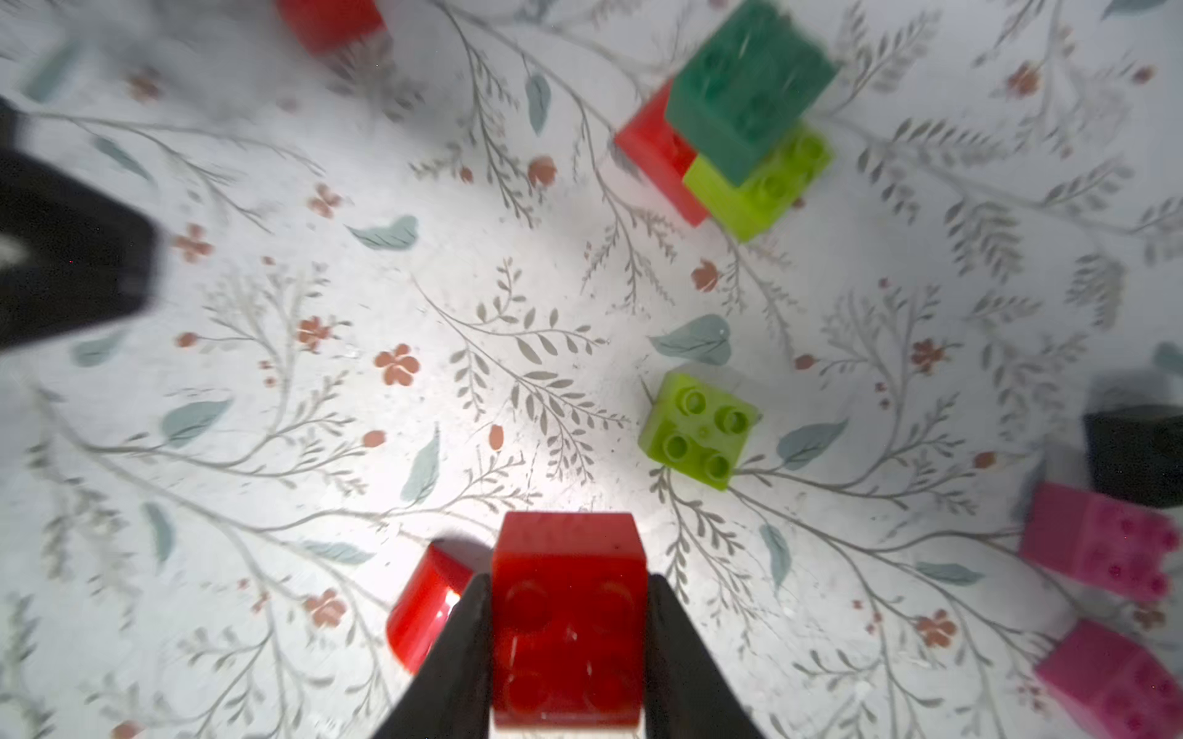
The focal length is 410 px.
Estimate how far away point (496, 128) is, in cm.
16.7
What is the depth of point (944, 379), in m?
0.17
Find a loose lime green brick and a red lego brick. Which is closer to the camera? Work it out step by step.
Loose lime green brick: pixel (697, 435), depth ≈ 15.0 cm
Red lego brick: pixel (565, 613), depth ≈ 8.5 cm
Depths: 8.5 < 15.0
Answer: red lego brick
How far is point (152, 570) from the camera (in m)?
0.16
